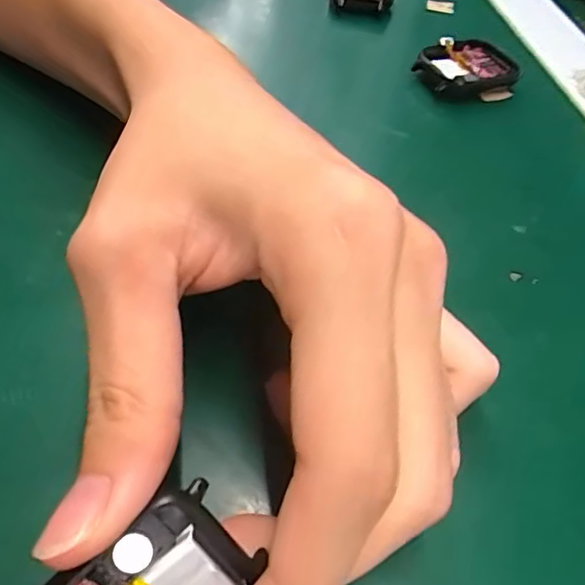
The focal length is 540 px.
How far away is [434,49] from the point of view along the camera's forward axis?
27.6 cm

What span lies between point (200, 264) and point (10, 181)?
0.126 metres

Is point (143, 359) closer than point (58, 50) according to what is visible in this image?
Yes

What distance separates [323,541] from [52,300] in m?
0.117

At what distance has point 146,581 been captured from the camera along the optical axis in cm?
10.4

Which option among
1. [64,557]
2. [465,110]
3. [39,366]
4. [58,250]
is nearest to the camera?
[64,557]

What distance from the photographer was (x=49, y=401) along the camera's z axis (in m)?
0.148

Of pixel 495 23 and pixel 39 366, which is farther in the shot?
pixel 495 23

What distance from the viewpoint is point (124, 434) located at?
0.337 feet

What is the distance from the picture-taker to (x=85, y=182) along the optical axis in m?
0.202

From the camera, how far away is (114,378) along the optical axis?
10.7 centimetres

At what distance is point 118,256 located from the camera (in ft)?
0.371

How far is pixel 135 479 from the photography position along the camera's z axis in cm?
9.8

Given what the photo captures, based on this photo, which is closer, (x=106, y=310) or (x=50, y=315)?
(x=106, y=310)

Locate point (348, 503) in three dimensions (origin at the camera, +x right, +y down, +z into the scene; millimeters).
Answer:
(10, 37, 95)

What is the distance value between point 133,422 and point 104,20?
14.1 cm

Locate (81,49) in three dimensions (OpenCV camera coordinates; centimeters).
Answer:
(-7.5, -8.6, 18.9)

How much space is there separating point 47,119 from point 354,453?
208 millimetres

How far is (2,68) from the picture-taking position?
9.82 inches

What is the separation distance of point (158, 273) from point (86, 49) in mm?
116

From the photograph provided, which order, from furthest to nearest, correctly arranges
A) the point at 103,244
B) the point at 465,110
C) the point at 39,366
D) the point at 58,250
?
1. the point at 465,110
2. the point at 58,250
3. the point at 39,366
4. the point at 103,244

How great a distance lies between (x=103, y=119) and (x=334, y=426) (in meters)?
0.178

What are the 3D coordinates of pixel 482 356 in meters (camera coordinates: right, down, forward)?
(0.051, 0.017, 0.147)
